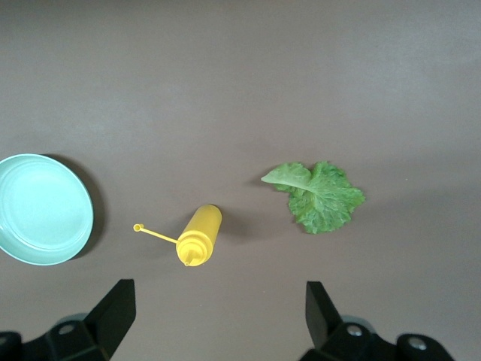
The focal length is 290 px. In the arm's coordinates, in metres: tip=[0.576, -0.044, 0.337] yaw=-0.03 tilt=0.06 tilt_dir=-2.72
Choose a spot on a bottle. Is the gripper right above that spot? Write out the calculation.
Bottle: at (196, 236)
Where the gripper would land: (244, 188)
Error right in the picture ≈ -0.057 m
Error up in the picture ≈ -0.040 m
Picture right, in the arm's axes = (cos(yaw), sin(yaw)) = (cos(-0.03), sin(-0.03)) = (1.000, -0.030)
Picture up, in the arm's axes = (-sin(yaw), cos(yaw)) = (0.030, 1.000)
Move = error right · picture right + error up · picture up = -0.057 · (1.000, -0.030) + (-0.040) · (0.030, 1.000) = (-0.058, -0.038) m
New position = tip + move = (0.576, -0.044) + (-0.058, -0.038) = (0.518, -0.082) m
Length of the move = √((-0.058)² + (-0.038)²) = 0.069 m
Lined up (within 0.02 m)? 0.069 ≥ 0.02, so no
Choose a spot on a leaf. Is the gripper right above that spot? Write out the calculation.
Leaf: at (317, 196)
Where the gripper would land: (244, 188)
Error right in the picture ≈ 0.119 m
Error up in the picture ≈ -0.010 m
Picture right, in the arm's axes = (cos(yaw), sin(yaw)) = (cos(-0.03), sin(-0.03)) = (1.000, -0.030)
Picture up, in the arm's axes = (-sin(yaw), cos(yaw)) = (0.030, 1.000)
Move = error right · picture right + error up · picture up = 0.119 · (1.000, -0.030) + (-0.010) · (0.030, 1.000) = (0.119, -0.014) m
New position = tip + move = (0.576, -0.044) + (0.119, -0.014) = (0.695, -0.058) m
Length of the move = √(0.119² + (-0.014)²) = 0.120 m
Lined up (within 0.02 m)? 0.120 ≥ 0.02, so no
